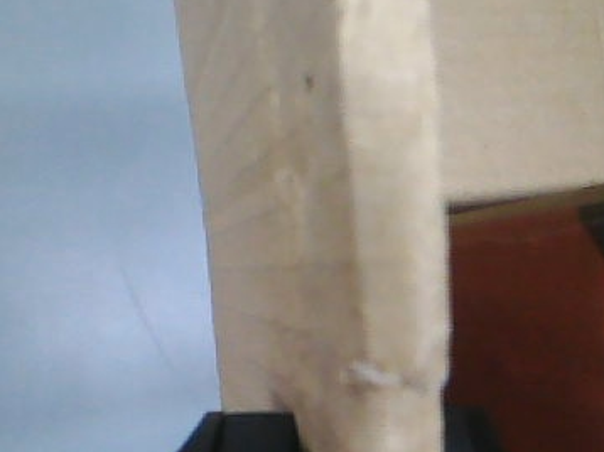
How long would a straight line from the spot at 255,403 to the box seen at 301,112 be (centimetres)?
6.3
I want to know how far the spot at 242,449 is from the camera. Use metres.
0.104
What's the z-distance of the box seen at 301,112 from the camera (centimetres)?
10.0
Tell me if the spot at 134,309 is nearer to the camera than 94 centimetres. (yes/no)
No
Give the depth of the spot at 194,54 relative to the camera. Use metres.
0.193
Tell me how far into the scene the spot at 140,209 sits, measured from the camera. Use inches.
56.1
